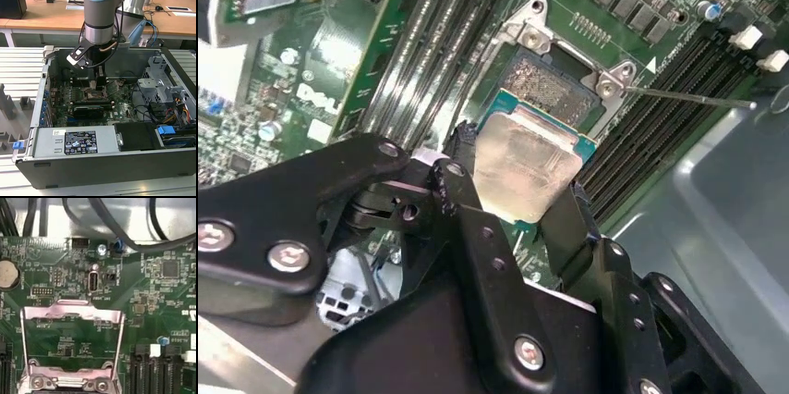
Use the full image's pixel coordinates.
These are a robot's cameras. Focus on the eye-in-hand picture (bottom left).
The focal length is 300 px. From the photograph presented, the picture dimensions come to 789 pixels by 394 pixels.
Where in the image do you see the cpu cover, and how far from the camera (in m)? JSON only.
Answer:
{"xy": [72, 312], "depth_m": 0.217}

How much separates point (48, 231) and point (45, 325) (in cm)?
7.8

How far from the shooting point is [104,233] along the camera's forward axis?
241 millimetres

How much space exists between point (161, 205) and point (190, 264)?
0.056 m

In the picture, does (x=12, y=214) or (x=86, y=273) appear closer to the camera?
(x=86, y=273)

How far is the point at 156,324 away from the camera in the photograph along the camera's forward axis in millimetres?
223

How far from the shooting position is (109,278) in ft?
0.722

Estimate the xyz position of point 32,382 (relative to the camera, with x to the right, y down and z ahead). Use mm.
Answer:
(-46, 61, 202)

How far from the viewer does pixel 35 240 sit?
22.5 centimetres

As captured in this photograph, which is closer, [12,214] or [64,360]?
[64,360]

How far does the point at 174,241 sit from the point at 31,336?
0.125m

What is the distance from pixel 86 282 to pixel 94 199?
67 millimetres

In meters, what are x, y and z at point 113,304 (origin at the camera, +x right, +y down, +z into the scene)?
(0.011, 0.006, 0.222)

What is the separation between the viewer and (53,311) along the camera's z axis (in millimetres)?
215

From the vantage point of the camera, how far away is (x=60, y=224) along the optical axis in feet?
0.794

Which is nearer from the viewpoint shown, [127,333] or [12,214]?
[127,333]

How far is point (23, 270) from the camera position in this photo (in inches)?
8.70

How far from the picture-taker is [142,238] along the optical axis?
9.63 inches
